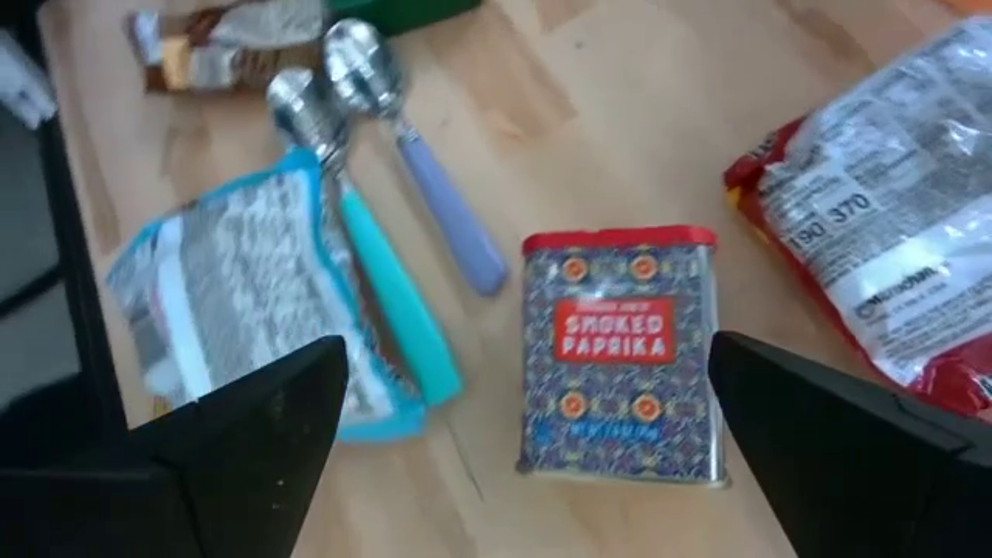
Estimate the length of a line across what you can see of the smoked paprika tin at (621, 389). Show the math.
Actual span ≈ 7.8 cm
Opposite edges: (621, 230), (621, 478)
Span in pixels = 478 − 230 = 248 px
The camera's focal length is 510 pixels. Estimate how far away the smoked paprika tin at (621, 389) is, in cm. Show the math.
Distance = focal length × actual span ÷ span in pixels = 510 × 7.8 ÷ 248 = 16.0 cm
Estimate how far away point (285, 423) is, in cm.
8.0
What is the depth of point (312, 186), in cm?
23.5
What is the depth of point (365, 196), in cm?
25.4
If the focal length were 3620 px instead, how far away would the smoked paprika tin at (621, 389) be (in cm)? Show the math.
Distance = focal length × actual span ÷ span in pixels = 3620 × 7.8 ÷ 248 = 113.9 cm
